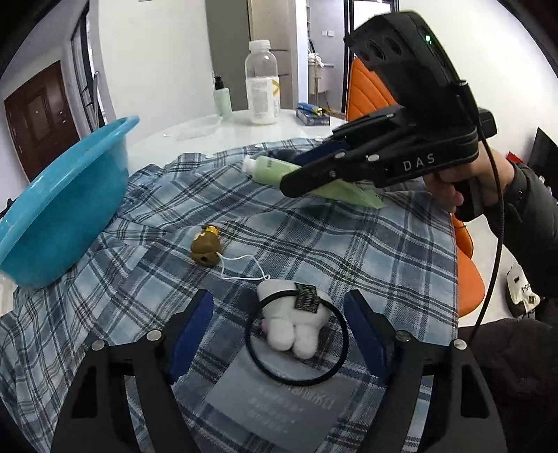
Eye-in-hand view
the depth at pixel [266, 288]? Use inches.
4.8 in
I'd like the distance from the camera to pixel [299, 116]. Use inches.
16.9 in
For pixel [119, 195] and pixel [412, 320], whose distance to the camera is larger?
pixel [119, 195]
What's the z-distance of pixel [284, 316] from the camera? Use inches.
4.1 in
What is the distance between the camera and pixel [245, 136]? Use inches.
14.2 in
